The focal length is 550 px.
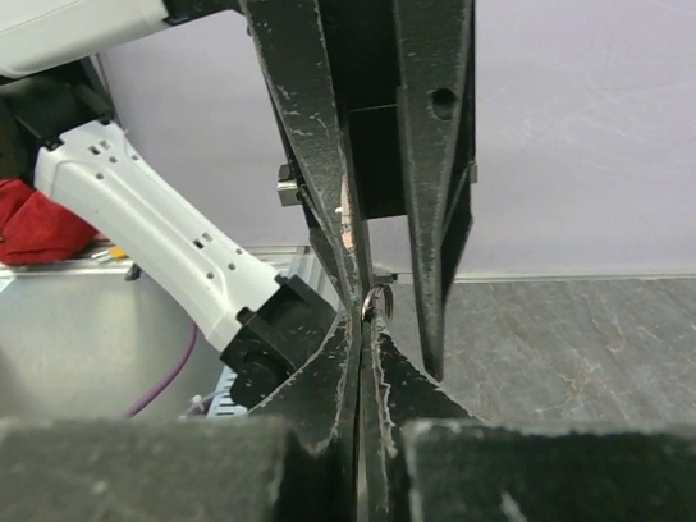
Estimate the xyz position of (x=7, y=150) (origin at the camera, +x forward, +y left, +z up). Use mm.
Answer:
(393, 238, 77)

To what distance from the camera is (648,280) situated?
2.106ft

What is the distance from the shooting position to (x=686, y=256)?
2.354 feet

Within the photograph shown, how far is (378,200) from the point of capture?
212 millimetres

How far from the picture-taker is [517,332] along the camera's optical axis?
0.590 m

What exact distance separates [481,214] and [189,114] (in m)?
0.385

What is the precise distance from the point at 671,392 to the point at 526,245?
0.278 metres

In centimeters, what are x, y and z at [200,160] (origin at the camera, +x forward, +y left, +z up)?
(70.8, 18.7, 12.8)

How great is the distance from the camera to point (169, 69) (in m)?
0.645

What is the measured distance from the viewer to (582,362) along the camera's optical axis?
544 mm

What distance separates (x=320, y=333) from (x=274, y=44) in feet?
0.934

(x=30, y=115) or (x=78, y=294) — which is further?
(x=78, y=294)

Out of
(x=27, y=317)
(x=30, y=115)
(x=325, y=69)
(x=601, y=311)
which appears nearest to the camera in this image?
(x=325, y=69)

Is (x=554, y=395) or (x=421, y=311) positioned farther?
(x=554, y=395)

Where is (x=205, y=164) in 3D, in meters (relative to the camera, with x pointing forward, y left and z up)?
(0.711, 0.181, 0.123)

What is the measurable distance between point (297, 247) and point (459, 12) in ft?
2.044

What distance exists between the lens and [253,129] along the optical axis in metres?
0.676

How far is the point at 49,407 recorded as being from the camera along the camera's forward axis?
0.550m

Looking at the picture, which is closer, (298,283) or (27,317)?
(298,283)

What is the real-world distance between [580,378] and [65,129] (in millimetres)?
493

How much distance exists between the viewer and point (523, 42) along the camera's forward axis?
23.26 inches

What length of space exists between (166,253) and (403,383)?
0.349 m

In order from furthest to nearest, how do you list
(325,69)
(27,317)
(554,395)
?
(27,317)
(554,395)
(325,69)
